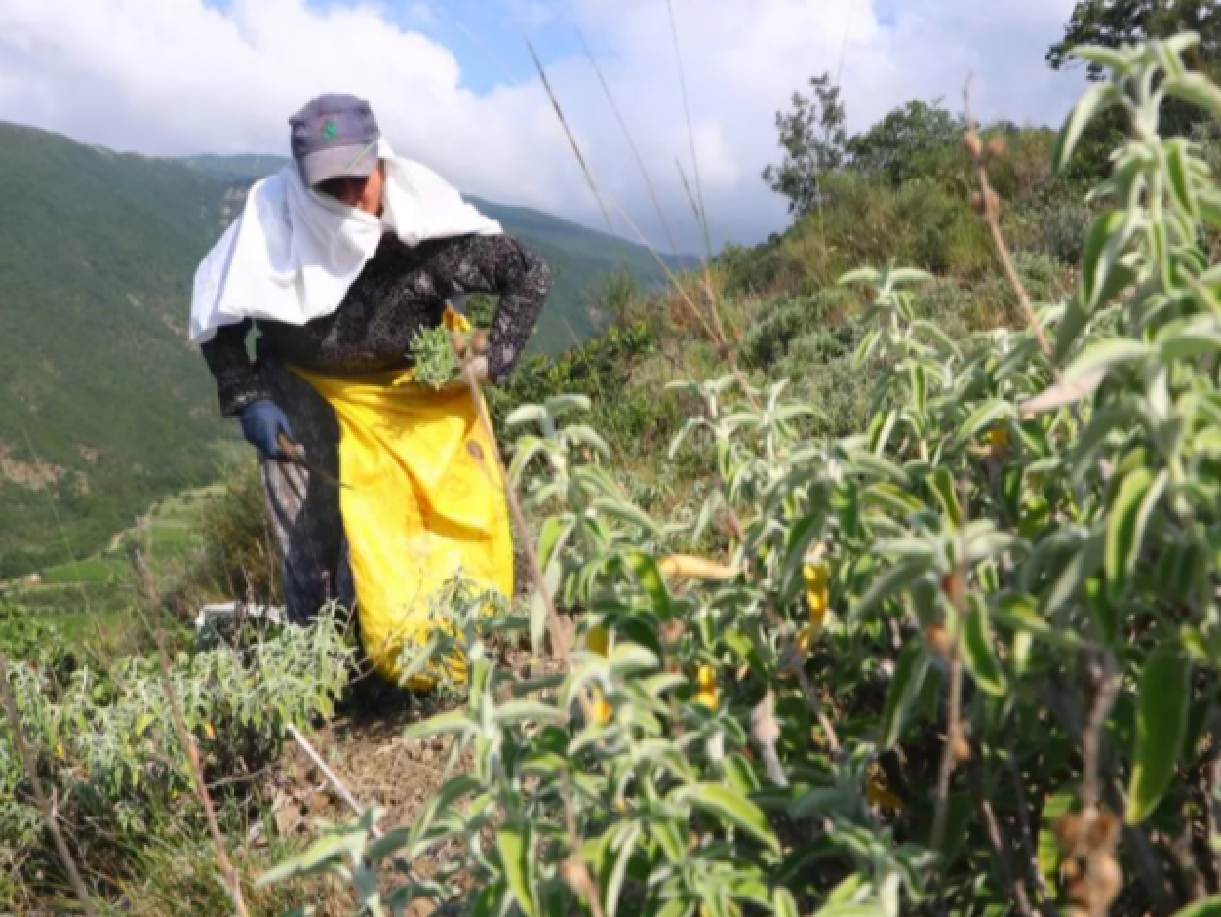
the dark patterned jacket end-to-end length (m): 0.84
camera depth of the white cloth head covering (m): 3.74
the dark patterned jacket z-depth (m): 3.84
